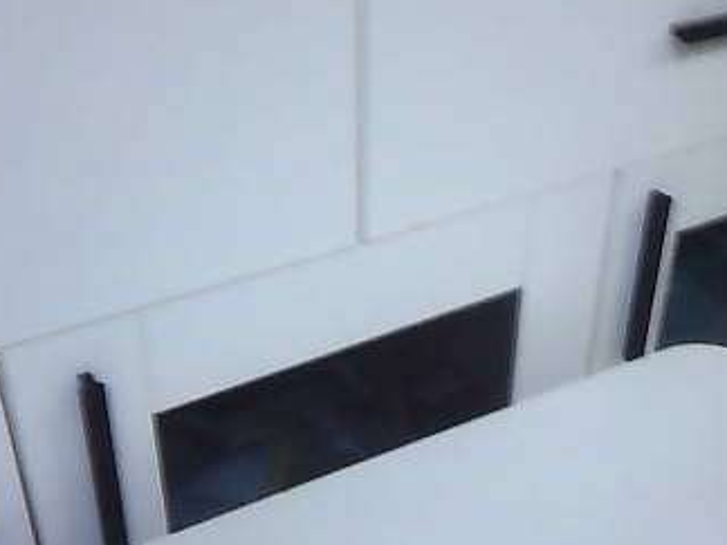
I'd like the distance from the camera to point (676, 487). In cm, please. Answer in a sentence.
Looking through the camera, point (676, 487) is about 58.1 cm away.
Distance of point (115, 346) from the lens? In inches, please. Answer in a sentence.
The z-distance from the camera to point (115, 346) is 21.3 in.
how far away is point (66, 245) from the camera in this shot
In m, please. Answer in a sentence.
Point (66, 245) appears at a camera distance of 0.498 m.
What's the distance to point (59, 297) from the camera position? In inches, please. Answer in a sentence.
From the viewpoint of this photo, point (59, 297) is 20.1 in away.
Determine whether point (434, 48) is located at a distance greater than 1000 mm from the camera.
No
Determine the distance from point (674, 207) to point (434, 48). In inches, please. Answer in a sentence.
The estimated distance from point (434, 48) to point (674, 207) is 10.0 in.
